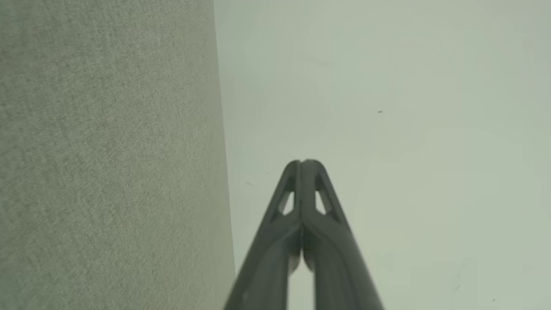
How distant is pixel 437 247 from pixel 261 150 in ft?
1.357

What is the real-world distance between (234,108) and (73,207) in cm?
47.7

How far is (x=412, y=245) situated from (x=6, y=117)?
0.724 metres

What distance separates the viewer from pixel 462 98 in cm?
54.2

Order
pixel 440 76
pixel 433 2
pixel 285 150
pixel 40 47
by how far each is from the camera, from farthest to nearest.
pixel 285 150 > pixel 440 76 > pixel 433 2 > pixel 40 47

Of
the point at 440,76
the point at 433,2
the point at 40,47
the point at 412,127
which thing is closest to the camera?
the point at 40,47

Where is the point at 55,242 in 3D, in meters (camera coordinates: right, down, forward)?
(-0.095, 0.038, 0.153)

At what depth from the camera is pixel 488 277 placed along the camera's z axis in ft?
2.327

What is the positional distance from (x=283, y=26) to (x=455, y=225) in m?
0.503

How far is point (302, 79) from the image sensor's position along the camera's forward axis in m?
0.577

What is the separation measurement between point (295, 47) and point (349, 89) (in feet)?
0.380

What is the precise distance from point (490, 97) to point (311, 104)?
296mm

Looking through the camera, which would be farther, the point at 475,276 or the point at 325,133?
the point at 475,276

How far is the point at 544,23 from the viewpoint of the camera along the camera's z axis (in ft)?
1.508

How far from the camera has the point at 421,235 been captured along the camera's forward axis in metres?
0.689

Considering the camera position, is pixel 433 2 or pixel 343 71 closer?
pixel 433 2

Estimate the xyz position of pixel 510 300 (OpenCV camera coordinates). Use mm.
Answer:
(514, 322, 727)

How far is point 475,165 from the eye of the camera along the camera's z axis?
0.592 meters

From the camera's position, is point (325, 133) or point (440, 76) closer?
point (440, 76)

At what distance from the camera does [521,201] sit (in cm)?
60.4

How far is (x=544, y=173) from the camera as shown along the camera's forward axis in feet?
1.865

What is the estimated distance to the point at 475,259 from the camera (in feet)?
2.267

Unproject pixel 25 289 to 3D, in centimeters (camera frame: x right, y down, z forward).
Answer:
(-10.0, 5.4, 14.2)
